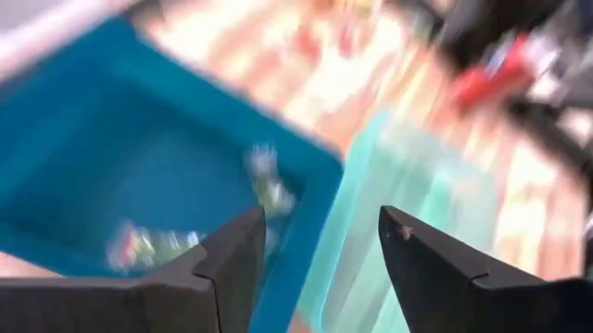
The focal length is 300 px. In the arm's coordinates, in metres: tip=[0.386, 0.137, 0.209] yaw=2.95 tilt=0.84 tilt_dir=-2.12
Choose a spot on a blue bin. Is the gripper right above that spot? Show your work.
Blue bin: pixel (128, 135)
Where the gripper would land: (229, 272)
Offset right in the picture: about -0.112 m
Offset up in the picture: about 0.121 m
Picture right, in the arm's axes = (cos(yaw), sin(yaw)) = (cos(2.95), sin(2.95)) = (-0.982, 0.190)
Picture up, in the arm's axes = (-sin(yaw), cos(yaw)) = (-0.190, -0.982)
Move = offset right * picture right + offset up * picture up = -0.112 * (-0.982, 0.190) + 0.121 * (-0.190, -0.982) = (0.087, -0.140) m
Target = tip + move = (0.386, 0.137) + (0.087, -0.140) = (0.473, -0.003) m
Distance to move = sqrt(0.087^2 + (-0.140)^2) = 0.165 m
Lined up (within 0.02 m)? 0.165 >= 0.02, so no
